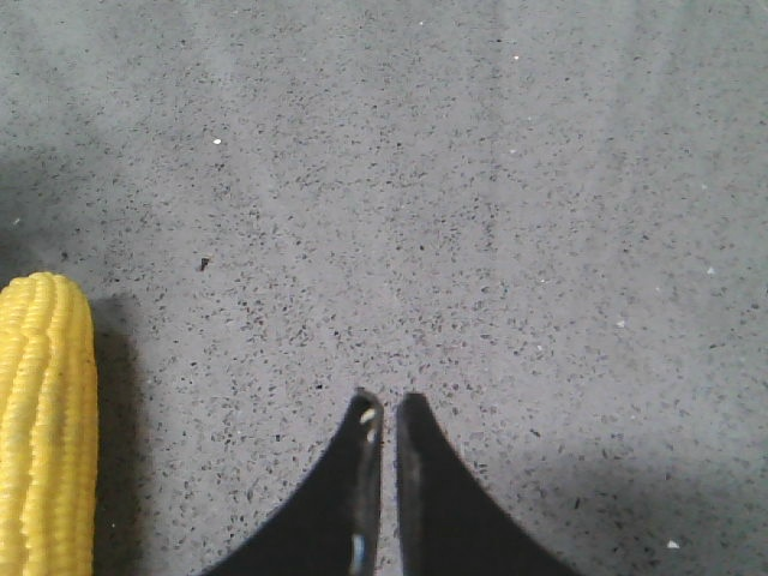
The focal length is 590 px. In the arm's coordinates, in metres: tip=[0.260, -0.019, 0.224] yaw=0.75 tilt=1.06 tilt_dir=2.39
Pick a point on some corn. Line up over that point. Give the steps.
Corn: at (49, 419)
Going straight down, the gripper lands at: (434, 571)
Offset right in the picture ≈ -0.127 m
Offset up in the picture ≈ 0.047 m
Picture right, in the arm's axes = (cos(yaw), sin(yaw)) = (cos(0.75), sin(0.75)) = (0.732, 0.682)
Picture up, in the arm's axes = (-sin(yaw), cos(yaw)) = (-0.682, 0.732)
Move = offset right × picture right + offset up × picture up = -0.127 × (0.732, 0.682) + 0.047 × (-0.682, 0.732) = (-0.125, -0.052) m
Target = tip + move = (0.260, -0.019) + (-0.125, -0.052) = (0.135, -0.071) m
Length of the move = √((-0.125)² + (-0.052)²) = 0.135 m
Lined up to begin with (within 0.02 m)? 0.135 ≥ 0.02, so no
